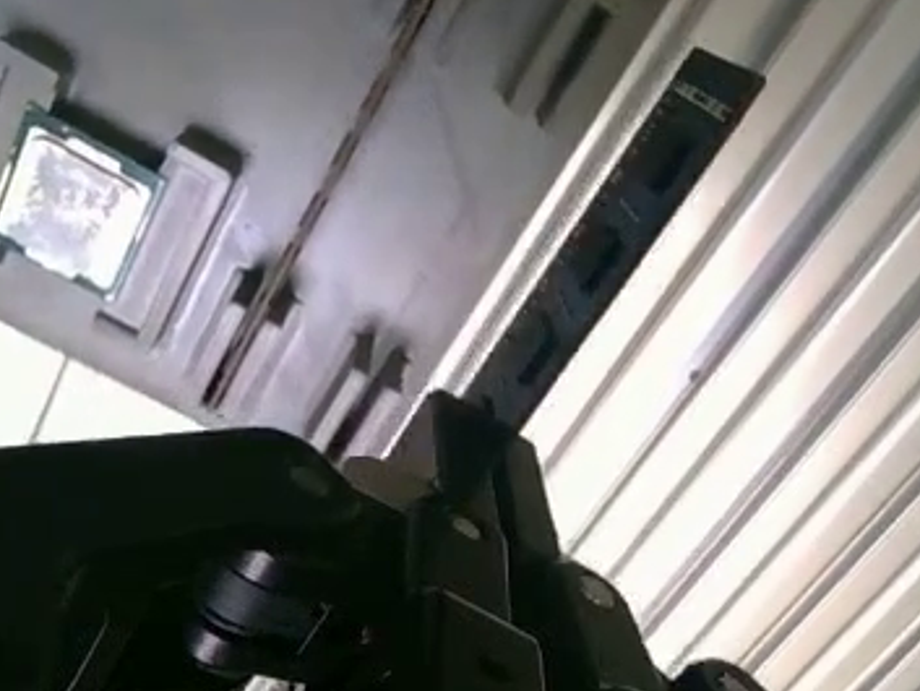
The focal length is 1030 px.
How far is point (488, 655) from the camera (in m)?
0.093
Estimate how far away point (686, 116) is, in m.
0.134
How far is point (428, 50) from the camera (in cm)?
25.0
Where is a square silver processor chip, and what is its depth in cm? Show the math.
Position in the image: (76, 204)
Edge pixels: (5, 173), (139, 237)
Size in pixels = √((139 - 5)² + (237 - 173)²) = 148 px
True size ≈ 3.6 cm
Depth = focal length × true size / size in pixels = 1030 × 3.6 / 148 = 25.1 cm
